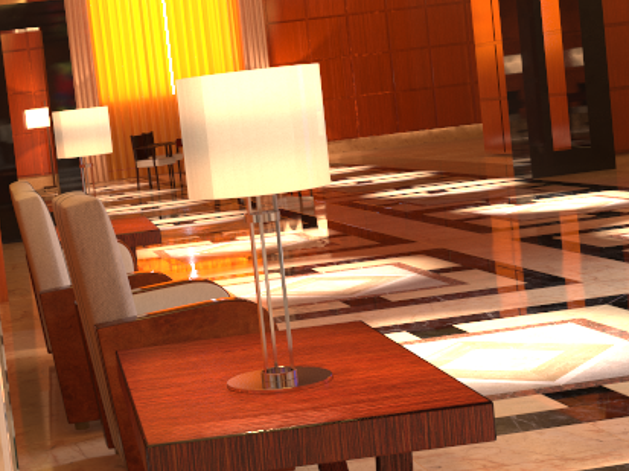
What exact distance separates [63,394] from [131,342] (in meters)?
1.16

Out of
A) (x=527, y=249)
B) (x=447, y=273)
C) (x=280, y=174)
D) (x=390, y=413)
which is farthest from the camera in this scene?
(x=527, y=249)

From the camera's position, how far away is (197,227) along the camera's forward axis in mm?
13573

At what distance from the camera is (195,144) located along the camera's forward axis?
3061mm

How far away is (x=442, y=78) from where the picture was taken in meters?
27.2

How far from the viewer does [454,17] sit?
27169 mm

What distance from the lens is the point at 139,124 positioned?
84.4 ft

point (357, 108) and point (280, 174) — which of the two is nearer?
point (280, 174)

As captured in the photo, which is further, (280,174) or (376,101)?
(376,101)

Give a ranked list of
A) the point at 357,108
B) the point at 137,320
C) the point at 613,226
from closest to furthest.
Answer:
1. the point at 137,320
2. the point at 613,226
3. the point at 357,108

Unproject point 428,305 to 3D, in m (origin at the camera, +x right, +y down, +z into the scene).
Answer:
(0.61, 0.38, 7.45)

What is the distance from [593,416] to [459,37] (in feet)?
75.3

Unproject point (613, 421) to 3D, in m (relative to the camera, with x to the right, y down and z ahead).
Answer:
(0.99, 0.62, 4.71)

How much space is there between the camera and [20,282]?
1035 cm

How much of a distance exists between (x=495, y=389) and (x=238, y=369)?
6.95 feet

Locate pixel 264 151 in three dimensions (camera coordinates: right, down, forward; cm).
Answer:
(-11, -19, 301)

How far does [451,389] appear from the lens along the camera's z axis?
299cm

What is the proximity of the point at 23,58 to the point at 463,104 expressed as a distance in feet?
28.7

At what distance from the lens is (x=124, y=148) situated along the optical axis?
84.0 feet

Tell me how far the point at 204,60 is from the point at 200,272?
1651cm

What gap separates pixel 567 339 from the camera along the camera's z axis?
20.3ft

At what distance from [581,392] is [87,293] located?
2.00m

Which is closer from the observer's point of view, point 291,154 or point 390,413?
point 390,413
